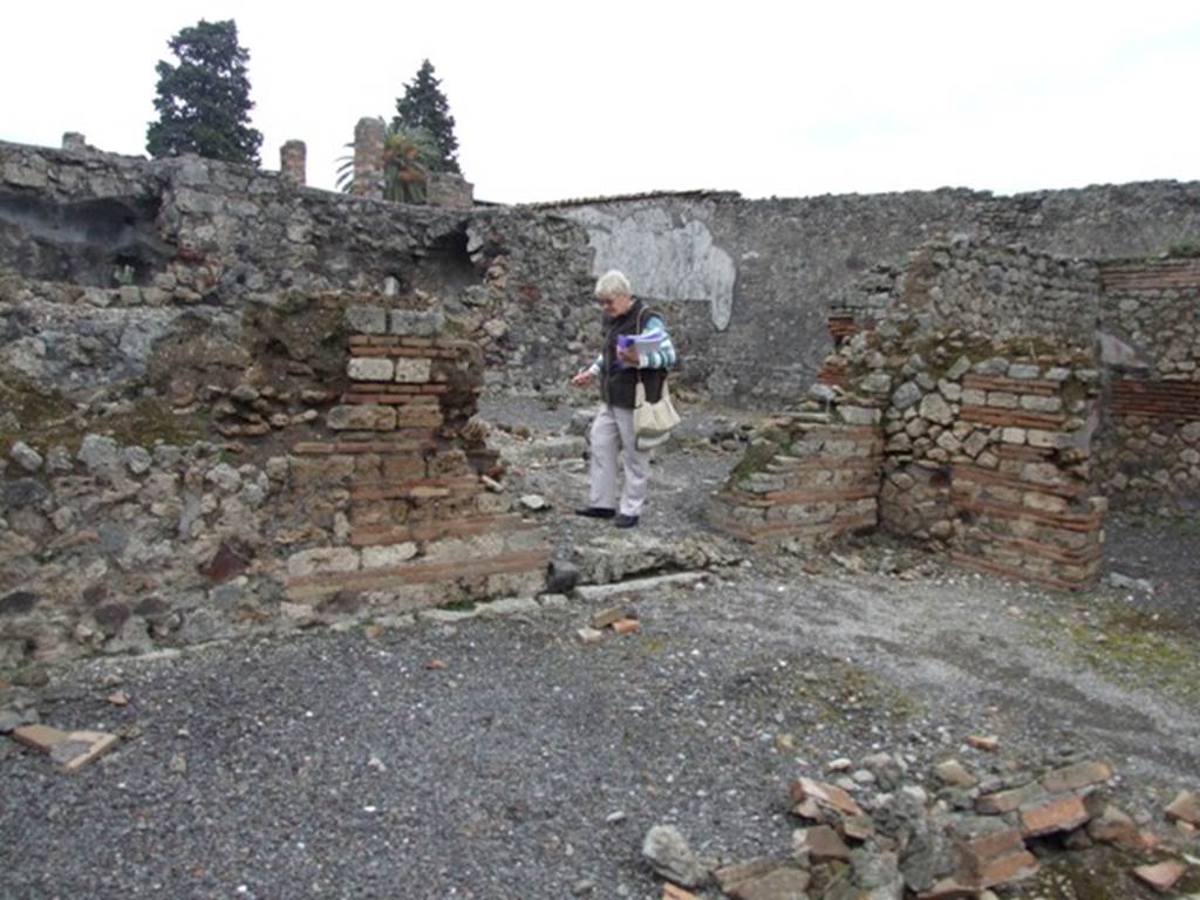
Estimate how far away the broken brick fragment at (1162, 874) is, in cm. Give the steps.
Opposite edges: (1134, 875), (1186, 866)
True size ≈ 17.5 cm
Apparent size = √((1186 − 1134)² + (875 − 866)²) = 53 px
Focal length ≈ 960 px
Distance from the camera = focal length × true size ÷ apparent size = 960 × 17.5 ÷ 53 = 317.0 cm
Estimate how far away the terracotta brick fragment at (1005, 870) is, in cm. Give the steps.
Opposite edges: (978, 880), (1036, 859)
True size ≈ 20.0 cm
Apparent size = √((1036 − 978)² + (880 − 859)²) = 62 px
Distance from the camera = focal length × true size ÷ apparent size = 960 × 20.0 ÷ 62 = 309.7 cm
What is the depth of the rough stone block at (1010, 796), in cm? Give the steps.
Opposite edges: (976, 809), (1044, 791)
True size ≈ 25.3 cm
Apparent size = √((1044 − 976)² + (809 − 791)²) = 70 px
Distance from the camera = focal length × true size ÷ apparent size = 960 × 25.3 ÷ 70 = 347.0 cm
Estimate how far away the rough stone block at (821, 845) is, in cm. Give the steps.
Opposite edges: (792, 848), (848, 847)
True size ≈ 18.5 cm
Apparent size = √((848 − 792)² + (848 − 847)²) = 56 px
Distance from the camera = focal length × true size ÷ apparent size = 960 × 18.5 ÷ 56 = 317.1 cm
